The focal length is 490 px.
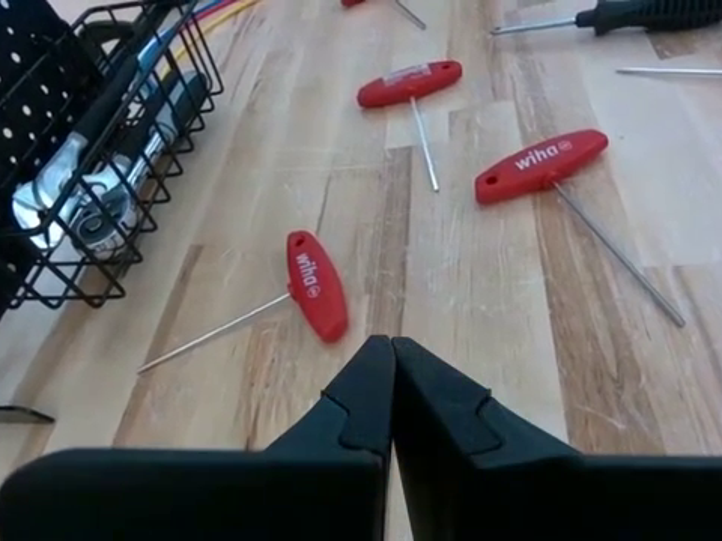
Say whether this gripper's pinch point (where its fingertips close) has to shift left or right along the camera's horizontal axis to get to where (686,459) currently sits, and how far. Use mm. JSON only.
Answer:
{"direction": "right", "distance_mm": 17}

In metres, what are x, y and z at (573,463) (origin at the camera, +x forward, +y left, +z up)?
(0.036, -0.016, -0.014)

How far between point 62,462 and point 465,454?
43 mm

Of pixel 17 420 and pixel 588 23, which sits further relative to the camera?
pixel 588 23

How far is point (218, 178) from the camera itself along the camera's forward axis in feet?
1.21

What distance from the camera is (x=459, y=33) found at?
0.40 metres

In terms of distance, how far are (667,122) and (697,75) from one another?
0.05m

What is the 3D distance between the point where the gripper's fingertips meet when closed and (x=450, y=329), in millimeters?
132

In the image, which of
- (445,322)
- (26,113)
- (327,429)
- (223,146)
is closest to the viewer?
(327,429)

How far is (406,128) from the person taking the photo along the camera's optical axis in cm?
34.3

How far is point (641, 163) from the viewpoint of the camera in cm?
26.7

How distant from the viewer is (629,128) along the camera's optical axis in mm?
285

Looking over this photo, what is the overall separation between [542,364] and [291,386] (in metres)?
0.12

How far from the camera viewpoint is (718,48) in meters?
0.31

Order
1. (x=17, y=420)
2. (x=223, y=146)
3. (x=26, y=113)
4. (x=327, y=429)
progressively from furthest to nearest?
1. (x=223, y=146)
2. (x=26, y=113)
3. (x=17, y=420)
4. (x=327, y=429)

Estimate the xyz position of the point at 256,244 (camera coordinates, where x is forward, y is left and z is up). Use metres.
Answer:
(0.312, 0.067, 0.017)

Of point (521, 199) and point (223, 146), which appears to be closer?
point (521, 199)

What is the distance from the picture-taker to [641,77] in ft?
1.02

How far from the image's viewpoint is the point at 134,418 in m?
0.25

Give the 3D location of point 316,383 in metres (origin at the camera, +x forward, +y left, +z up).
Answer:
(0.237, 0.022, -0.056)

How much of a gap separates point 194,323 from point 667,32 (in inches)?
14.19

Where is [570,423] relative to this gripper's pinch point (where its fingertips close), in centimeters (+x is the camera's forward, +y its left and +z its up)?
(8.6, -7.7, -4.1)

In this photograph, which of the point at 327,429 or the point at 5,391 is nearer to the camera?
the point at 327,429

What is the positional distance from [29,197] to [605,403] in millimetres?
350

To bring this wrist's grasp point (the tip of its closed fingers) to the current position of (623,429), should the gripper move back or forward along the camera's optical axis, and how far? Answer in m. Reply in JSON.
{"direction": "forward", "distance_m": 0.080}

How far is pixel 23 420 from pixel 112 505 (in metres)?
0.30

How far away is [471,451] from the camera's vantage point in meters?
0.06
